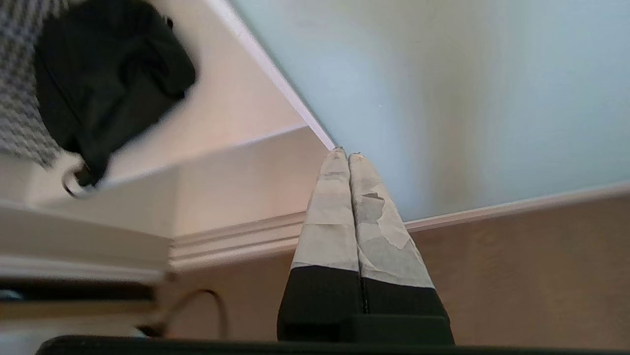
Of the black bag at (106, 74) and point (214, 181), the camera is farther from point (214, 181).
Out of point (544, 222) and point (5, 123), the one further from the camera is point (544, 222).
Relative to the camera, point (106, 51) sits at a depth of 58.8 centimeters.
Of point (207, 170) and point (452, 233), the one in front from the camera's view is point (452, 233).
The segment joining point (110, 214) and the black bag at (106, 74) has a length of 50.3 centimeters.
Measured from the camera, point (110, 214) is 90.7 centimeters away.
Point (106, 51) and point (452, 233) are 93.1 centimeters apart.
